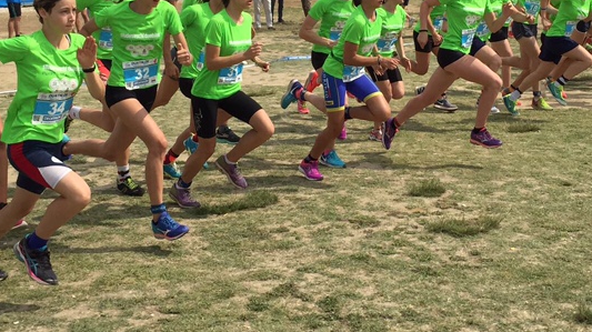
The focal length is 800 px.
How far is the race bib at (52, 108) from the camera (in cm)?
474.6
